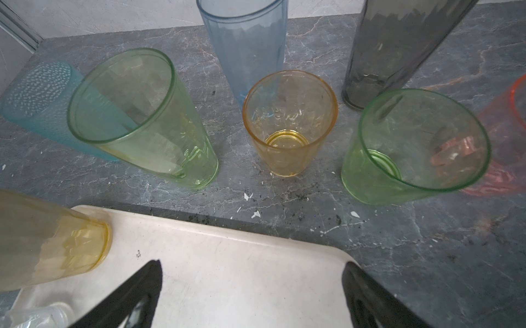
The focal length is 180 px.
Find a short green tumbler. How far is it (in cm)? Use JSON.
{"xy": [125, 120], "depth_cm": 16.8}
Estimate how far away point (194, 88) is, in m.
0.32
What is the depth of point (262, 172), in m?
0.24
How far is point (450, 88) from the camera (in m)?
0.25
